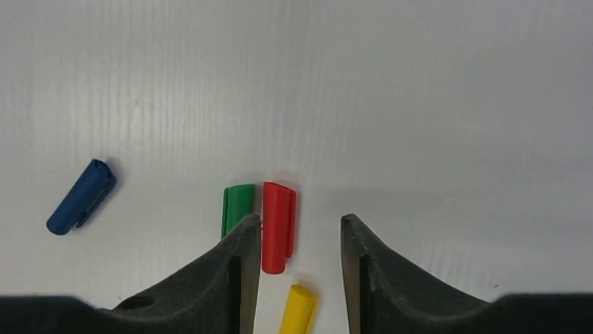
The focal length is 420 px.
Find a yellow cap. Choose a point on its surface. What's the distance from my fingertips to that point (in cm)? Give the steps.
Where the fingertips would meet: pixel (299, 223), depth ≈ 15.0 cm
Yellow cap: pixel (296, 327), depth ≈ 19.2 cm
Ahead = object depth − fingertip depth = 19.2 − 15.0 = 4.2 cm
Right of the fingertips ≈ -0.2 cm
Down from the fingertips ≈ 5.3 cm
Distance = √(ahead² + right² + down²) = √(4.2² + (-0.2)² + 5.3²) = 6.8 cm
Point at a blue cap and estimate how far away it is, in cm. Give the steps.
Position in the image: (81, 197)
Edge pixels: (58, 235), (108, 166)
Apparent size = √((108 − 58)² + (235 − 166)²) = 85 px
Actual size ≈ 4.2 cm
Depth = focal length × actual size ÷ apparent size = 420 × 4.2 ÷ 85 = 20.8 cm
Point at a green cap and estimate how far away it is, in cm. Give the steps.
Position in the image: (235, 207)
Edge pixels: (223, 210), (255, 211)
Apparent size = √((255 − 223)² + (211 − 210)²) = 32 px
Actual size ≈ 1.4 cm
Depth = focal length × actual size ÷ apparent size = 420 × 1.4 ÷ 32 = 18.4 cm
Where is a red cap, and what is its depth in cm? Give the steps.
Position in the image: (277, 226)
Edge pixels: (278, 274), (280, 184)
Apparent size = √((280 − 278)² + (274 − 184)²) = 90 px
Actual size ≈ 4.2 cm
Depth = focal length × actual size ÷ apparent size = 420 × 4.2 ÷ 90 = 19.6 cm
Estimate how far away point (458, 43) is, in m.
0.174
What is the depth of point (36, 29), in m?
0.192
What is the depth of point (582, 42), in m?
0.169
